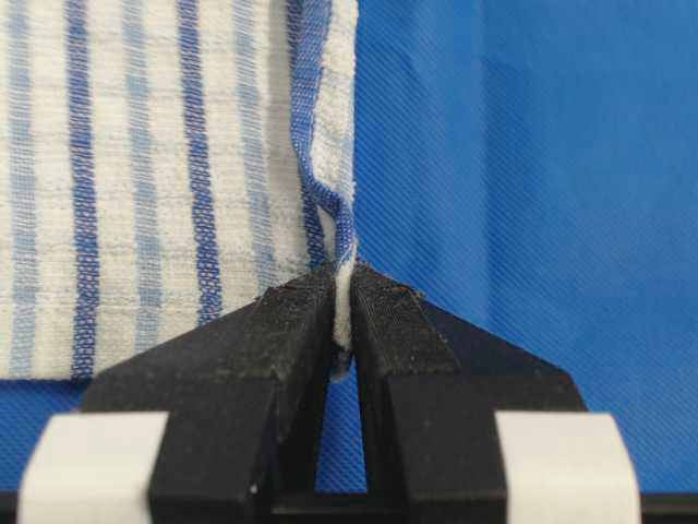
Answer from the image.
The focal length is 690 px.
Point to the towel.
x=165, y=164
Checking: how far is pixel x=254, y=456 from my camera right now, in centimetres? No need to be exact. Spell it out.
Seven centimetres.
